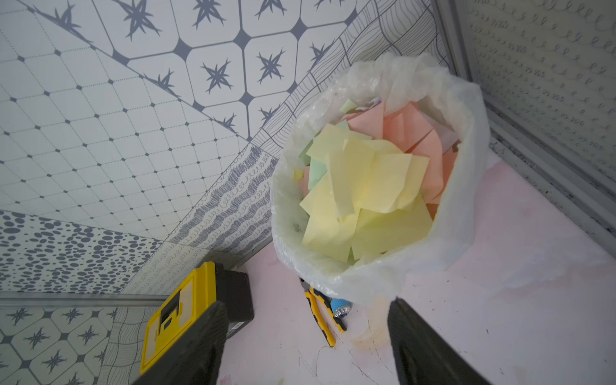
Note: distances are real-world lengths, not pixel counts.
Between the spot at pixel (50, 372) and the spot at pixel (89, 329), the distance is 4.4 inches.
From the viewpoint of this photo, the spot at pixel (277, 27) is 12.9 inches away.
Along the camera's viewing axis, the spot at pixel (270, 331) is 23.2 inches out.
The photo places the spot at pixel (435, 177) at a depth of 7.5 inches.
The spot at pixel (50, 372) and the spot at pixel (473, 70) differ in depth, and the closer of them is the spot at pixel (473, 70).
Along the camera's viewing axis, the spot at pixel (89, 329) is 27.8 inches out.
